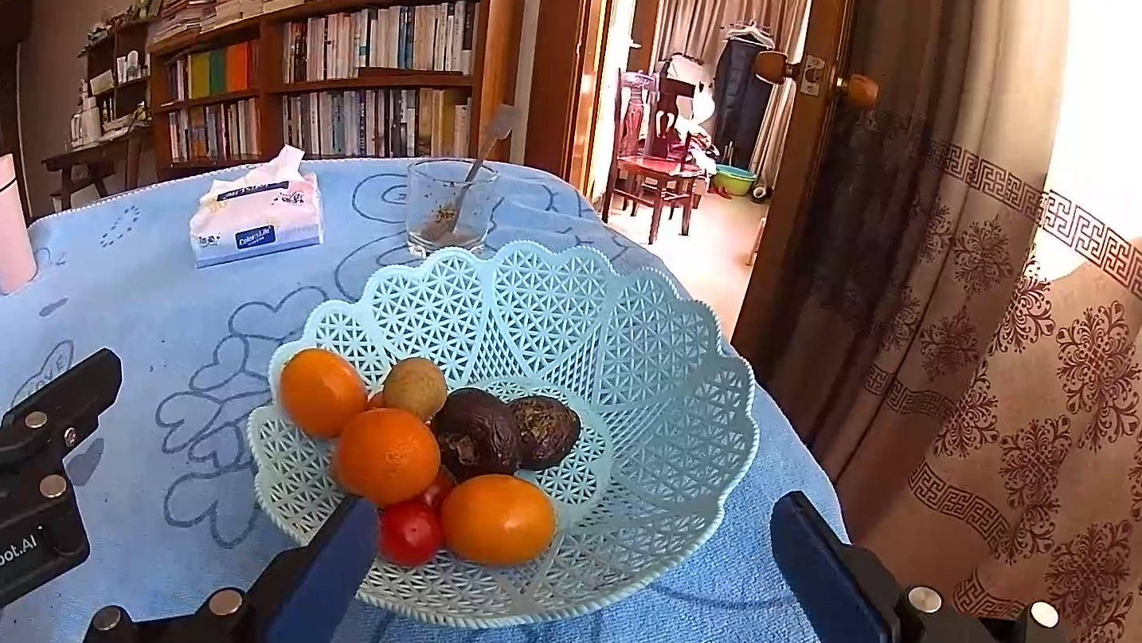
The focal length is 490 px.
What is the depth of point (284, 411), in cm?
19.1
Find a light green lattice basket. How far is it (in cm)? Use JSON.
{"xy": [656, 350], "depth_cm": 25.1}
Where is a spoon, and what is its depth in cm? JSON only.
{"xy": [449, 210], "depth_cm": 36.0}
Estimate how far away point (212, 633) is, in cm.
5.3
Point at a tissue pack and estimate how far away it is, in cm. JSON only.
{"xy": [258, 222], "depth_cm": 35.2}
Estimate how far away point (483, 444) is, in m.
0.19
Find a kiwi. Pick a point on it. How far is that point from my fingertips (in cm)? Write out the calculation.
Where the fingertips would meet: at (573, 496), depth ≈ 12.9 cm
Kiwi: at (415, 387), depth ≈ 18.3 cm
Forward = object depth - fingertip depth = 18.3 - 12.9 = 5.4 cm
Right of the fingertips ≈ -6.1 cm
Down from the fingertips ≈ -2.6 cm
Distance = sqrt(forward^2 + right^2 + down^2) = sqrt(5.4^2 + (-6.1)^2 + (-2.6)^2) = 8.6 cm
